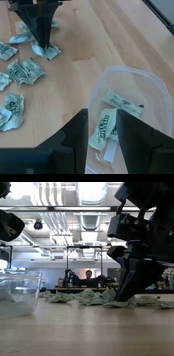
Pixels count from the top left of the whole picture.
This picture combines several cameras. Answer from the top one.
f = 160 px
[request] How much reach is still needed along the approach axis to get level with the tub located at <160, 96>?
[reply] 137 mm
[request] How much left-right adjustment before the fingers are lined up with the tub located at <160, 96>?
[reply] right: 105 mm
